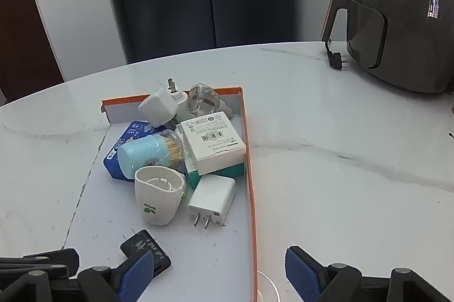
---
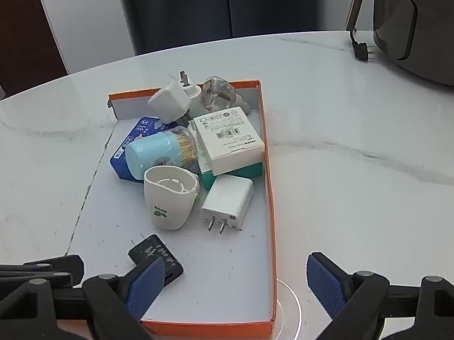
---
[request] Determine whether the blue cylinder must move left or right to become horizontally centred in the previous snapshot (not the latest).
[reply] right
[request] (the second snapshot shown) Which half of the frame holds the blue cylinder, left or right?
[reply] left
